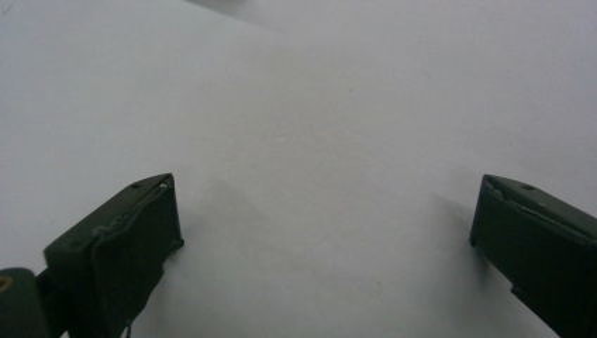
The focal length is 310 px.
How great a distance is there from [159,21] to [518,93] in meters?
0.163

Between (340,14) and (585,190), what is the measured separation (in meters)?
0.123

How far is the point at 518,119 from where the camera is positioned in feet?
0.401

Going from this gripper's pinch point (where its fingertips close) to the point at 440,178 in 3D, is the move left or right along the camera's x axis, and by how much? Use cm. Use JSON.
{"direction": "right", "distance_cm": 4.3}

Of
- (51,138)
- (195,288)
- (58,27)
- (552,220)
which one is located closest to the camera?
(552,220)

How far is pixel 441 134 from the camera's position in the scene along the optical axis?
0.119 metres

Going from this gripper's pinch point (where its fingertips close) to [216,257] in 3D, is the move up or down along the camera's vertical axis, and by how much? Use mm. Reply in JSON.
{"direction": "down", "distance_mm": 20}

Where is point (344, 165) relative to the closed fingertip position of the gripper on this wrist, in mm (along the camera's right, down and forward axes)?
(8, -10, 1)

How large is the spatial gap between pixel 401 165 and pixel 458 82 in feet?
0.162

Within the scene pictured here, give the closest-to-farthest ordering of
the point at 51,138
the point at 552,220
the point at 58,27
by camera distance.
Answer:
the point at 552,220
the point at 51,138
the point at 58,27

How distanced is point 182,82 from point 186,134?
2.6 cm

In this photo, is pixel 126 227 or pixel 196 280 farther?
pixel 196 280

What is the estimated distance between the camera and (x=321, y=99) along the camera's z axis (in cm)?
12.5

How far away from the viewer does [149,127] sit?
11.9 centimetres

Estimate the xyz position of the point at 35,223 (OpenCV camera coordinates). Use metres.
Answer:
(-0.089, 0.018, 0.103)

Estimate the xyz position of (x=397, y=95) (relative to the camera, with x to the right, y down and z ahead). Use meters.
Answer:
(0.042, -0.031, 0.126)

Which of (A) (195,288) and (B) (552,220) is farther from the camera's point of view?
(A) (195,288)

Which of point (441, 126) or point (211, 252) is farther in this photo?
point (441, 126)

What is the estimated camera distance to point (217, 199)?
0.351ft

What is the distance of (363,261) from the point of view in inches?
3.88

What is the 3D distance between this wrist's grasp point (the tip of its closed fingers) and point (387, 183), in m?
0.024

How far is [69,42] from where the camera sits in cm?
13.8

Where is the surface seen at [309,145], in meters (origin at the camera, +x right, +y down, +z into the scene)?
(0.004, -0.009, 0.116)

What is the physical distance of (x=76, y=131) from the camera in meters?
0.118

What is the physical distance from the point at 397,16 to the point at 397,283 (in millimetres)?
122

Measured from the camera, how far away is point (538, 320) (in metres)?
0.082

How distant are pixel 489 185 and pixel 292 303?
0.065 meters
